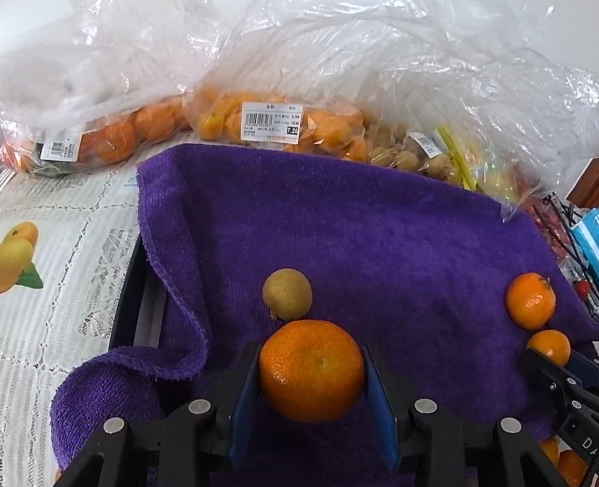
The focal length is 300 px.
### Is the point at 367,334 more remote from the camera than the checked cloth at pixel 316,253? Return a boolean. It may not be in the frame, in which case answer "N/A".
N/A

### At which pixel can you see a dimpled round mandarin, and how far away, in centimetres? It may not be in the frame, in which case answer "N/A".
311,370, 9.1 cm

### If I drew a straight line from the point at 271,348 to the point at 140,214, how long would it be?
9.7 cm.

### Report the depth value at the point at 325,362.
9.3 cm.

